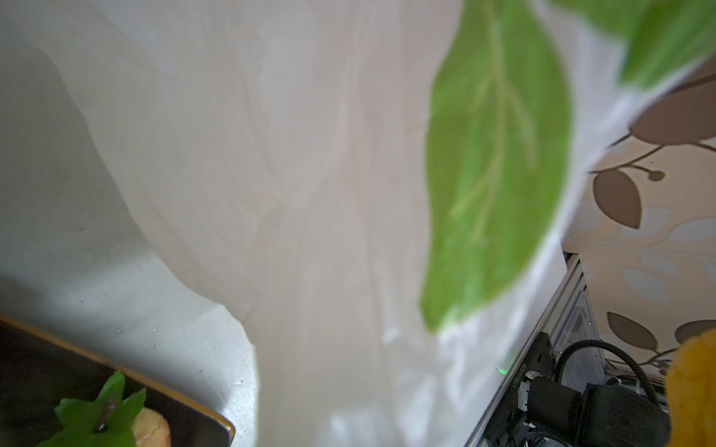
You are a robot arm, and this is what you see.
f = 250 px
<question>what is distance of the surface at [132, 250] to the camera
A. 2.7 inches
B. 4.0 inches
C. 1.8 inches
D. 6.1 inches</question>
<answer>D</answer>
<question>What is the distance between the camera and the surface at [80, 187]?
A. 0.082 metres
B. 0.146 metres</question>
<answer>B</answer>
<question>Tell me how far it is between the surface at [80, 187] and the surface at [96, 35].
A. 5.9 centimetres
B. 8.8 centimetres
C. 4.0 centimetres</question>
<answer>B</answer>
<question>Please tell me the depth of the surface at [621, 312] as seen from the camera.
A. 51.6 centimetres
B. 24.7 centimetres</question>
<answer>A</answer>
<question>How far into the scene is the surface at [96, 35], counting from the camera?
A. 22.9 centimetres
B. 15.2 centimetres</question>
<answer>B</answer>
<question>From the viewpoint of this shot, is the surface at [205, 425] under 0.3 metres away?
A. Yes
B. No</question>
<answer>A</answer>
